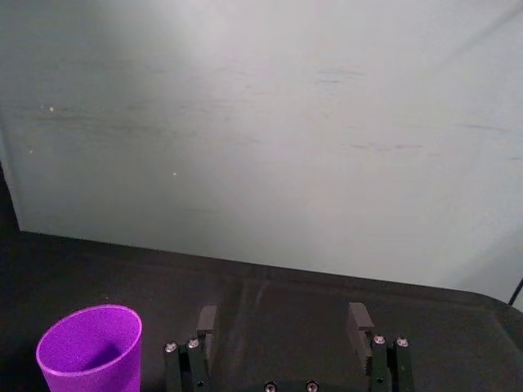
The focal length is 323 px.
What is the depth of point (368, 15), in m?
0.589
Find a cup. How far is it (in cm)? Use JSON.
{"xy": [90, 347], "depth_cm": 23.8}
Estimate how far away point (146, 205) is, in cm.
80.8
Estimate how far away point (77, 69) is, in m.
0.733
